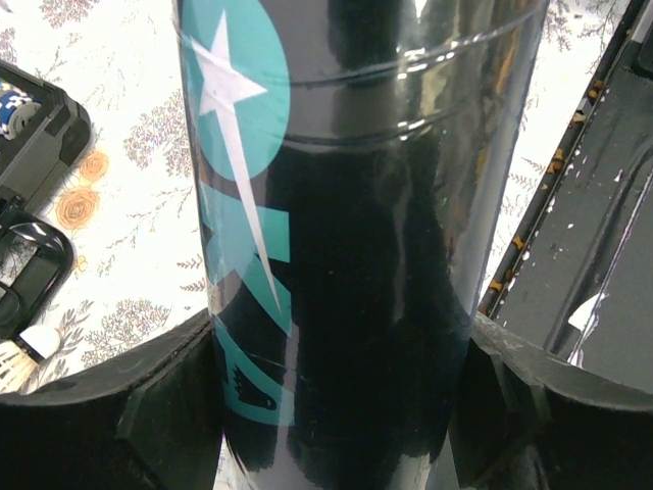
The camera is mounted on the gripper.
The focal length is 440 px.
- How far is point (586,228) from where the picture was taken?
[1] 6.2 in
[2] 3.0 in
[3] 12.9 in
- [3] 12.9 in
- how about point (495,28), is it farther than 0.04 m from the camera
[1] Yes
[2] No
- [1] Yes
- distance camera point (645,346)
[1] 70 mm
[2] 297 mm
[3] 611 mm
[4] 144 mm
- [2] 297 mm
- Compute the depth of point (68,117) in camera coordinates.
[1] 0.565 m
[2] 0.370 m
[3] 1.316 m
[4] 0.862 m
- [2] 0.370 m
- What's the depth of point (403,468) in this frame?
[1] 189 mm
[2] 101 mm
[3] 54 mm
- [2] 101 mm
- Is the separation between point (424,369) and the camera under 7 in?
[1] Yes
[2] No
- [1] Yes
